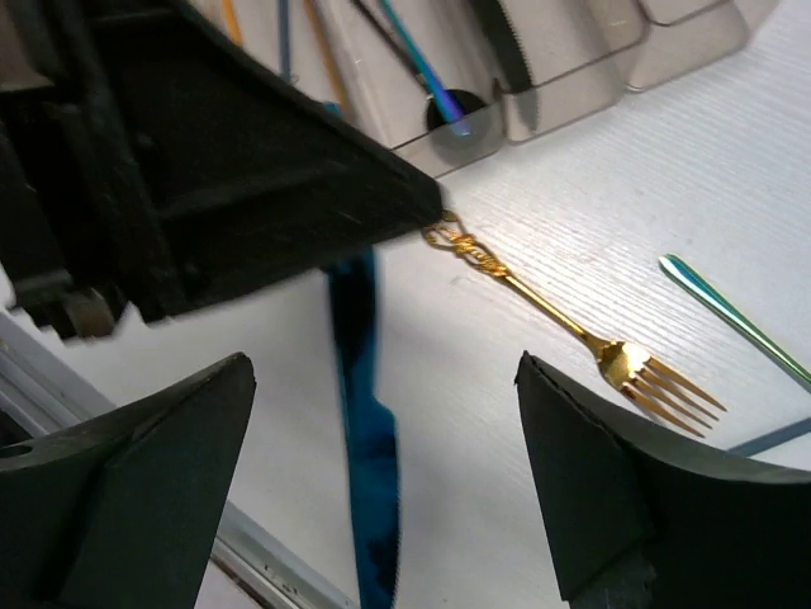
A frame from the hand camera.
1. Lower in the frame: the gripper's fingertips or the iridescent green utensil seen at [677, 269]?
The gripper's fingertips
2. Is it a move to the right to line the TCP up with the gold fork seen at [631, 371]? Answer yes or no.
Yes
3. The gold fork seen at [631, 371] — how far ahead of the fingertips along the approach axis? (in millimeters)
Roughly 72 millimeters
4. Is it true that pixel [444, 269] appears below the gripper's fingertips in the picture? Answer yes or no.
No
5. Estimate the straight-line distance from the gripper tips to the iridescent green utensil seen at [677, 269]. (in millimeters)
Roughly 217 millimeters
